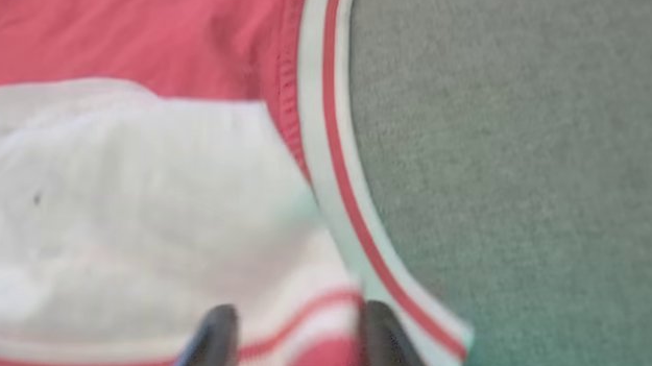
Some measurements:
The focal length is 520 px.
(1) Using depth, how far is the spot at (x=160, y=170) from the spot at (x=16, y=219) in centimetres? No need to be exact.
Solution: 5 centimeters
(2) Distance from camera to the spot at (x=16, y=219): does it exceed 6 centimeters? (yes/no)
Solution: yes
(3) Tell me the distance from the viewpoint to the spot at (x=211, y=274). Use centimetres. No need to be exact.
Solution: 12 centimeters
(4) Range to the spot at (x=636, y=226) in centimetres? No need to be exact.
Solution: 13 centimeters
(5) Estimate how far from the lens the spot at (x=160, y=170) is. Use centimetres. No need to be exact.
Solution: 13 centimeters
